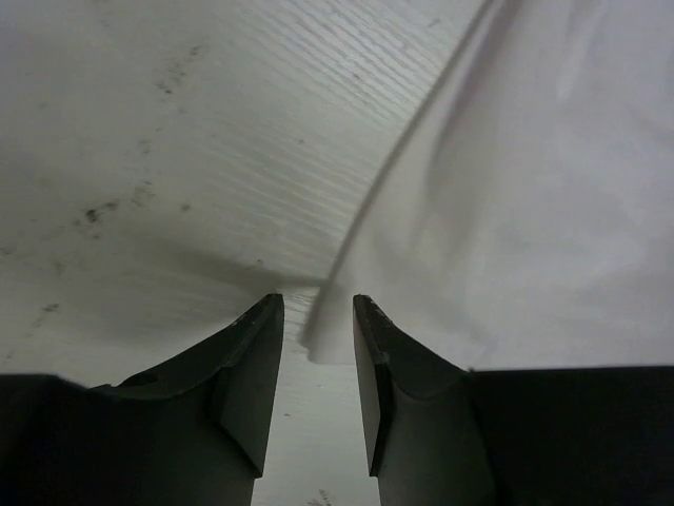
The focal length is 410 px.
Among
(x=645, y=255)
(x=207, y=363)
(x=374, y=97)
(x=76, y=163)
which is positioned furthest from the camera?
(x=645, y=255)

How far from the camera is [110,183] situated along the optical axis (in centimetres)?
12.1

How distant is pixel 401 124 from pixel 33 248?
0.407ft

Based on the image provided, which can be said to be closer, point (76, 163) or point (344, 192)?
point (76, 163)

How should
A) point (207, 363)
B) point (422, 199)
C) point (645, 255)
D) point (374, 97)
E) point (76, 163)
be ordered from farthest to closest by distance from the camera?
point (645, 255) → point (422, 199) → point (374, 97) → point (76, 163) → point (207, 363)

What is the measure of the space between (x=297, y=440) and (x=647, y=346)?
0.234 metres

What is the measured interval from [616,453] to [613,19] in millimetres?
189

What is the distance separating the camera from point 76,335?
0.135 metres

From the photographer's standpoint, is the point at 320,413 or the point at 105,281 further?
the point at 320,413

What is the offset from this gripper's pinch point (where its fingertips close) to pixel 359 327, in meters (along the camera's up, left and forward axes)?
(-0.005, -0.014, -0.021)

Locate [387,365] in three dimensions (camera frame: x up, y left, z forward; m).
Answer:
(-0.021, -0.012, 0.082)

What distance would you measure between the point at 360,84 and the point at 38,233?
0.357 ft

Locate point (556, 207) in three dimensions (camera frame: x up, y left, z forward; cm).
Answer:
(2.4, -10.4, 18.7)

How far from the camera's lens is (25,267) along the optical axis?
12.2cm

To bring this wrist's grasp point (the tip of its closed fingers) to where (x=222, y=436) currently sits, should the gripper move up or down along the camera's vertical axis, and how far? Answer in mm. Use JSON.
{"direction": "down", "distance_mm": 17}

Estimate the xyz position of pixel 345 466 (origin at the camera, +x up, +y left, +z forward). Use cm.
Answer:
(-10.5, -0.8, 20.7)

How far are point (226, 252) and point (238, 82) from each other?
0.179 ft

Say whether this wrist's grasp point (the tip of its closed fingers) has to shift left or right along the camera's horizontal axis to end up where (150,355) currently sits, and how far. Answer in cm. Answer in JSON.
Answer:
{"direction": "left", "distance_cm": 6.0}

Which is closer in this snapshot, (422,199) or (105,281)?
(105,281)

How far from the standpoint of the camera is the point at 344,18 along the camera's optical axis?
12.5cm

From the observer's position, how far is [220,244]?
0.139 meters

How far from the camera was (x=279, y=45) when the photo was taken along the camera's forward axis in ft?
0.399

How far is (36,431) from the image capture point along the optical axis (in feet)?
0.114

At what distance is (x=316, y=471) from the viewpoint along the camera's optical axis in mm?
201

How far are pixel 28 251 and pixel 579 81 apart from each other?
0.207m

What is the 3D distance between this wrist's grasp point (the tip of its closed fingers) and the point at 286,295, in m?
0.014

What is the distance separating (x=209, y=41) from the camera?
0.377ft
